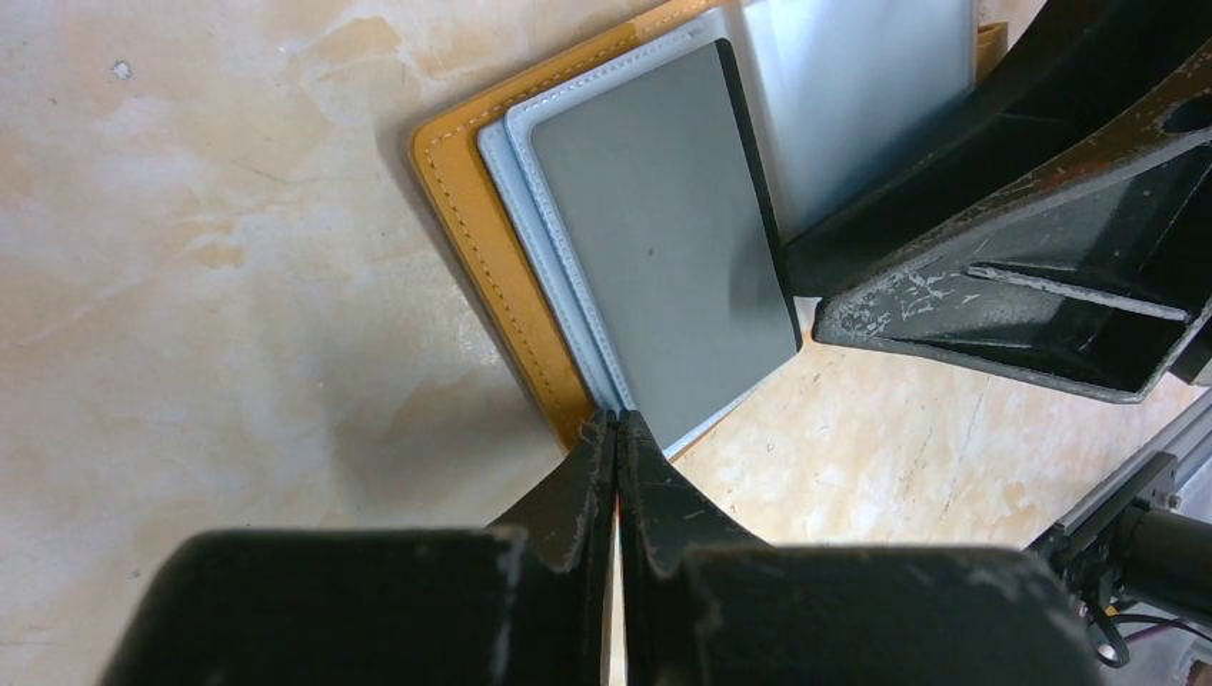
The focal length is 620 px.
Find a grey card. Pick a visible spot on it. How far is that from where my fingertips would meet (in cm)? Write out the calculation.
Where the fingertips would meet: at (616, 423), depth ~ 14.9 cm
Grey card: at (649, 167), depth ~ 13.6 cm
Forward = object depth - fingertip depth = 13.6 - 14.9 = -1.3 cm
Right of the fingertips ~ 0.7 cm
Down from the fingertips ~ -5.8 cm
Straight-line distance = sqrt(forward**2 + right**2 + down**2) = sqrt((-1.3)**2 + 0.7**2 + (-5.8)**2) = 6.0 cm
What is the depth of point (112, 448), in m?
0.099
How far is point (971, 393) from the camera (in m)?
0.271
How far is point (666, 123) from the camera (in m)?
0.136
